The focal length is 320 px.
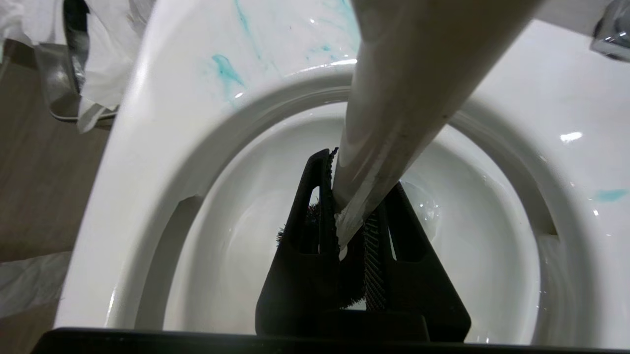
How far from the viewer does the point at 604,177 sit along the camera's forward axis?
0.554ft

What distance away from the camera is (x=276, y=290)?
0.247ft

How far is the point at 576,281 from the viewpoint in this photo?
19.4 centimetres

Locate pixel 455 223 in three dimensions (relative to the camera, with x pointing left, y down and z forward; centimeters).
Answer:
(-13.1, 4.4, 29.8)

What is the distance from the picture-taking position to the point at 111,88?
0.349 metres

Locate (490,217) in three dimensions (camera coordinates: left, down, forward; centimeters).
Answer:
(-14.4, 3.4, 26.0)

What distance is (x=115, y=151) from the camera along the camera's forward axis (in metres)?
0.215

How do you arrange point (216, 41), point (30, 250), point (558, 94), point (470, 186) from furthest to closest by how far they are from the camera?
point (30, 250) > point (470, 186) > point (216, 41) > point (558, 94)

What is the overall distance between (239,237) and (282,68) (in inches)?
7.17

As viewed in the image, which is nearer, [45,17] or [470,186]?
[470,186]

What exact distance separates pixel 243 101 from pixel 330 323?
0.168 metres

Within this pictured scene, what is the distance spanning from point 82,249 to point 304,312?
0.714 feet

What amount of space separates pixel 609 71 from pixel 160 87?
264 millimetres

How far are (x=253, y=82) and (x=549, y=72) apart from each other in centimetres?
16.9

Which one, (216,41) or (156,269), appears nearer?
(216,41)

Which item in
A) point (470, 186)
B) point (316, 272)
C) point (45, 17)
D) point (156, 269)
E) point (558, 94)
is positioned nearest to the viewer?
point (316, 272)

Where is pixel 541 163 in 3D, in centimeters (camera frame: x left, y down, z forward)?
(-13.1, -0.7, 18.2)

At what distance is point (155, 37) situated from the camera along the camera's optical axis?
21.2cm

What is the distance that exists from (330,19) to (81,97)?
0.334 meters

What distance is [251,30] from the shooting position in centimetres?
20.0

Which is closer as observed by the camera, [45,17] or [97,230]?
[97,230]

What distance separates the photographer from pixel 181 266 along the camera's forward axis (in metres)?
0.261

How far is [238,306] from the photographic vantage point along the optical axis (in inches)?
12.64
